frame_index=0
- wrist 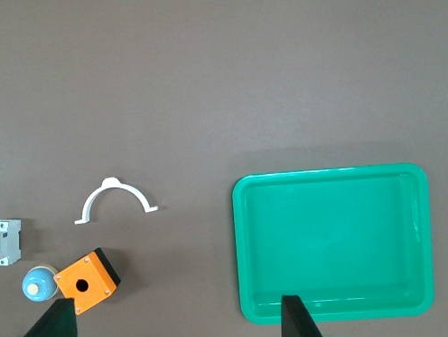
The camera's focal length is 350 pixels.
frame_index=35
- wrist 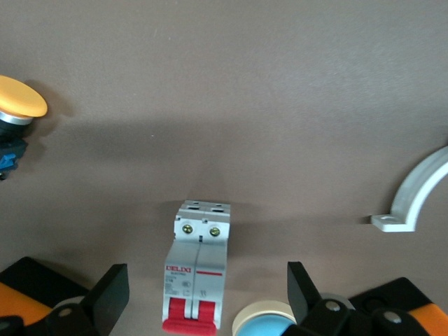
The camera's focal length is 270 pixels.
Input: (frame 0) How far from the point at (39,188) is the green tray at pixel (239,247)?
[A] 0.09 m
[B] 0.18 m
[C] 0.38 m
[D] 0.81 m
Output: C
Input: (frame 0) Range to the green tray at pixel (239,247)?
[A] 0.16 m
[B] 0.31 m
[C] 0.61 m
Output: C
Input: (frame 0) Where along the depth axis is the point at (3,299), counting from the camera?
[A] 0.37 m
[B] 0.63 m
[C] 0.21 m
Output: B
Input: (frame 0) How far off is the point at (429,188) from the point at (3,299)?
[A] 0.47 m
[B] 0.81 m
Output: B
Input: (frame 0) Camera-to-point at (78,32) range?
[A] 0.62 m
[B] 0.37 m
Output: A
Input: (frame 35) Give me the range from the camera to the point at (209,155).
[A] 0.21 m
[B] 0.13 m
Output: A
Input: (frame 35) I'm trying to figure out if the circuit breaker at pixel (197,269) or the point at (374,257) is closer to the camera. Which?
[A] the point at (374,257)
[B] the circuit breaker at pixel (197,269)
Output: B
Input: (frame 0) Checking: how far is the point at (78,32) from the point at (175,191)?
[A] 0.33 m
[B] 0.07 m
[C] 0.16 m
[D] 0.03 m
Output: A
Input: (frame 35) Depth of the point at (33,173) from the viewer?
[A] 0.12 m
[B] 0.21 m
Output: B
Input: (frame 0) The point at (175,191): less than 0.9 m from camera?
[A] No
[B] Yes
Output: B
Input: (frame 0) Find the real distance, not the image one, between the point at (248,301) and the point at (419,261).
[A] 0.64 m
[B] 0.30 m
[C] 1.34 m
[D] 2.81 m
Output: B
